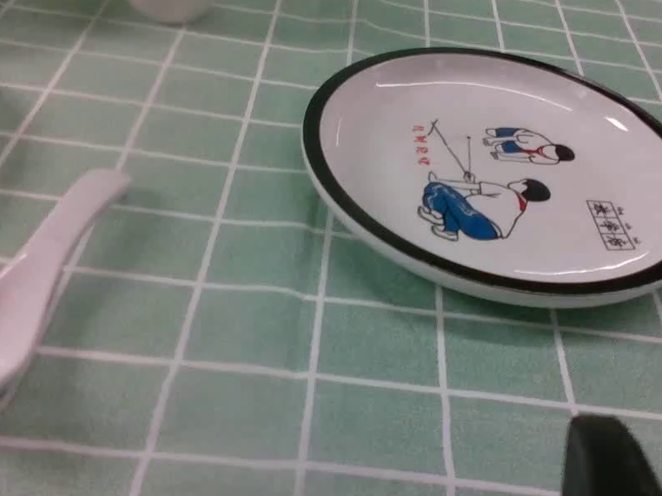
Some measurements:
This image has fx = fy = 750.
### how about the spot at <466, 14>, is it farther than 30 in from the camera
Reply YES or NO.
NO.

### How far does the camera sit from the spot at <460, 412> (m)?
0.263 m.

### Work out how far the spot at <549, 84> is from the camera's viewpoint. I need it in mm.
413 mm.

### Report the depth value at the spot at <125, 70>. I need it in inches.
16.1 in.

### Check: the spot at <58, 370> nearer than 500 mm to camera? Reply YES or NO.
YES.

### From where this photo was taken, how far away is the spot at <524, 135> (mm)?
394 mm.

